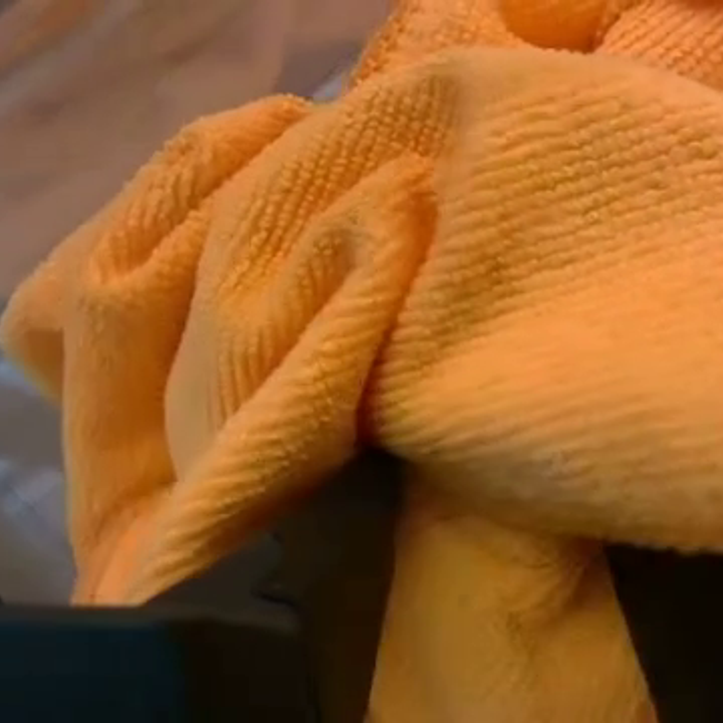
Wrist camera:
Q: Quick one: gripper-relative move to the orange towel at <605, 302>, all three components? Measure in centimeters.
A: 0.9 to the right, 3.6 up, 2.2 back
